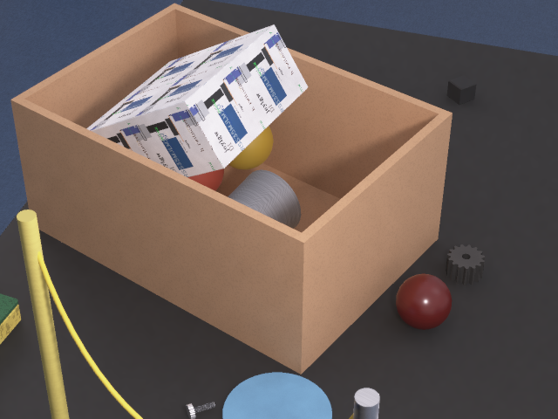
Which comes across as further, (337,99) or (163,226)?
(337,99)

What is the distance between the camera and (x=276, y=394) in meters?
1.130

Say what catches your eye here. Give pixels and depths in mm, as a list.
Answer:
- box (207, 104): 1146 mm

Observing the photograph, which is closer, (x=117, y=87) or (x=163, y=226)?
(x=163, y=226)

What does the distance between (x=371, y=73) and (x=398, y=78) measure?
37 millimetres

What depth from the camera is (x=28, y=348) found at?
46.57 inches

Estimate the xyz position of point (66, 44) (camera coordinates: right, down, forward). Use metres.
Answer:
(-0.554, -0.431, 3.062)

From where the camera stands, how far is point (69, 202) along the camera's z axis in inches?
49.59

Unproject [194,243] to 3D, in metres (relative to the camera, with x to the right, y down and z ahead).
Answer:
(-0.083, 0.034, 1.155)

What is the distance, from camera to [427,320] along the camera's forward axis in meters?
1.175

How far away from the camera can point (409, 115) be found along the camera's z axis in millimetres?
1238

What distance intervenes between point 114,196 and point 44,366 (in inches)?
13.93

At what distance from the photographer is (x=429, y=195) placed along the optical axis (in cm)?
124.8

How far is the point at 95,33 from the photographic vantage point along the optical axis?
122.21 inches

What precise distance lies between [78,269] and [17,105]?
0.621 feet

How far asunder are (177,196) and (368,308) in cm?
24.4

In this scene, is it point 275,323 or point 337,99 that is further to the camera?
point 337,99

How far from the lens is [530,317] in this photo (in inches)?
48.08
